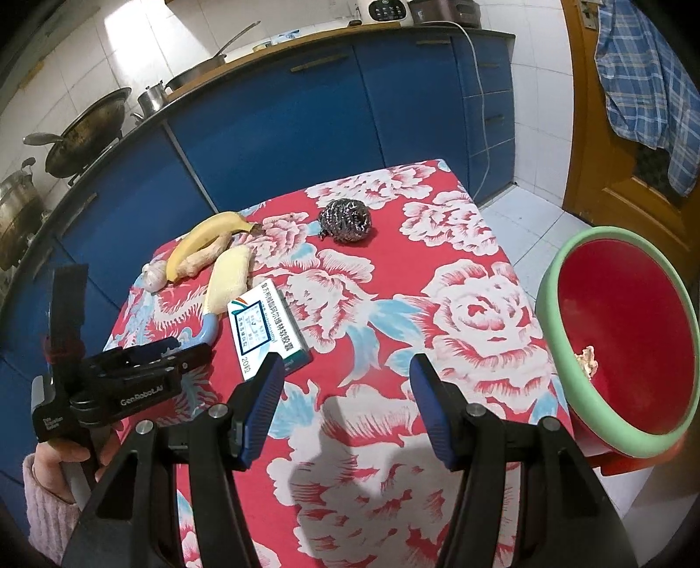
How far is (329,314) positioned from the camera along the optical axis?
21.7 centimetres

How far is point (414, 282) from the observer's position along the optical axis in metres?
0.214

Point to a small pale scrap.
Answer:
(589, 361)

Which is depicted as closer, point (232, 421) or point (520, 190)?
point (232, 421)

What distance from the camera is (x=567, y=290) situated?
248mm

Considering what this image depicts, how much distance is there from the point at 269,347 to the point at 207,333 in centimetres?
8.6

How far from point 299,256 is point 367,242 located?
2.92 inches

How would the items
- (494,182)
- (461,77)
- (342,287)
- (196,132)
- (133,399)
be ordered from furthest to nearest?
(494,182) → (461,77) → (196,132) → (342,287) → (133,399)

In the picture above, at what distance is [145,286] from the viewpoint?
1.046 ft

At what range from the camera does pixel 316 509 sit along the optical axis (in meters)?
0.120

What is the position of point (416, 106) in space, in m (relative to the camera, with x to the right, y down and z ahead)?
(0.199, -0.531, 0.632)

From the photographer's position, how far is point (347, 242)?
0.884 feet

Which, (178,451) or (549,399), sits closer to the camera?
(178,451)

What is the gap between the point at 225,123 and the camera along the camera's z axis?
0.447 metres

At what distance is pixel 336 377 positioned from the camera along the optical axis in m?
0.178

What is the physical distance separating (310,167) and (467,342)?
583 millimetres

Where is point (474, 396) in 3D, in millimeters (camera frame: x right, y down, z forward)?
(77, 65, 142)

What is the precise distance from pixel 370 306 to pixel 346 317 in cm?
2.1
